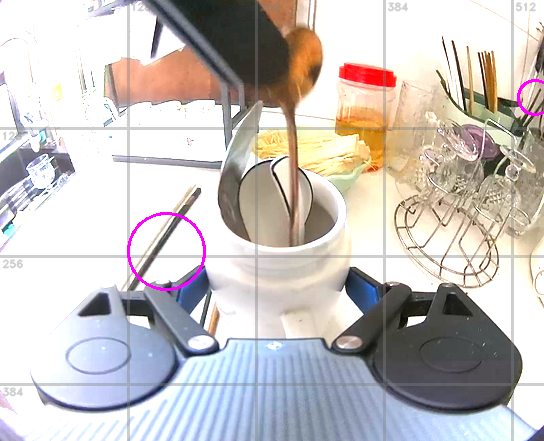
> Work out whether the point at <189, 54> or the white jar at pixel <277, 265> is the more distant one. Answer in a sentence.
From the camera's viewpoint, the farther of the point at <189, 54> and the white jar at pixel <277, 265> is the point at <189, 54>.
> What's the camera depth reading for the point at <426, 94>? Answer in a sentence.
Relative to the camera, the point at <426, 94> sits at a depth of 12.8 inches.
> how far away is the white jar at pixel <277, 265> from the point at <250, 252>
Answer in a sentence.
A straight line from the point at <250, 252> to the white jar at pixel <277, 265> would be 0.4 inches long.
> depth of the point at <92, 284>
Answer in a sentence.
Seen from the camera, the point at <92, 284> lies at a depth of 8.3 inches.
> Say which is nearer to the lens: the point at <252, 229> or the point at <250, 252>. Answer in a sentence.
Comparing the point at <252, 229> and the point at <250, 252>, the smaller distance from the camera belongs to the point at <250, 252>.
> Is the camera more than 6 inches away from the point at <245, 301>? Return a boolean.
False
